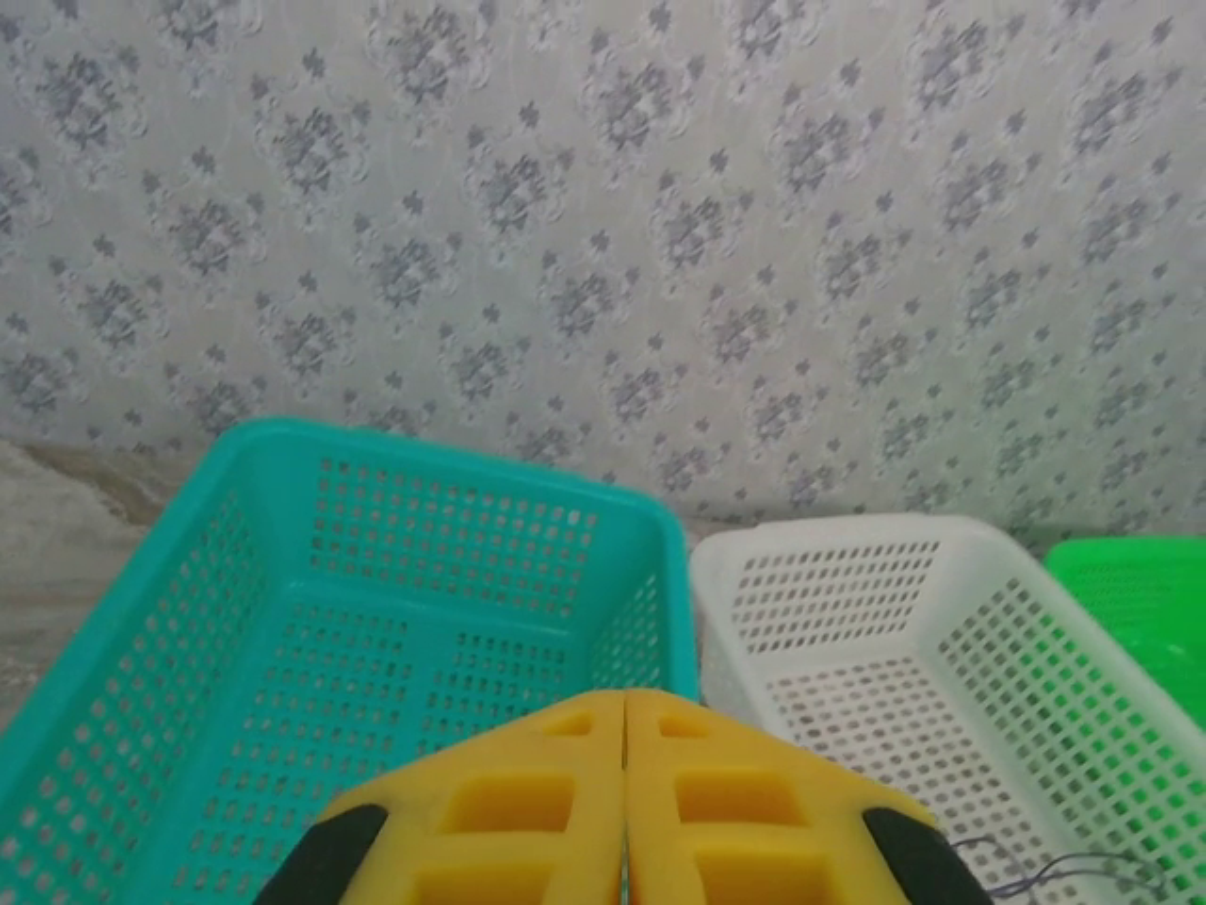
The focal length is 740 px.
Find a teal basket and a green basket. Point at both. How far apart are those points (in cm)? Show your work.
Teal basket: at (345, 602), depth ≈ 45.7 cm
Green basket: at (1140, 585), depth ≈ 59.3 cm
Difference across the image ≈ 59.4 cm
Depth difference = 59.3 - 45.7 = 13.6 cm
Straight-line distance = √(difference across the image² + depth difference²) = √(59.4² + 13.6²) = 60.9 cm
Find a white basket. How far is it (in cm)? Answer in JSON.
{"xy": [901, 645], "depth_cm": 54.6}
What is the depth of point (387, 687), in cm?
42.1
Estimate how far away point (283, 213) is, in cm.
43.8
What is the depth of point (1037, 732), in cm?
47.6
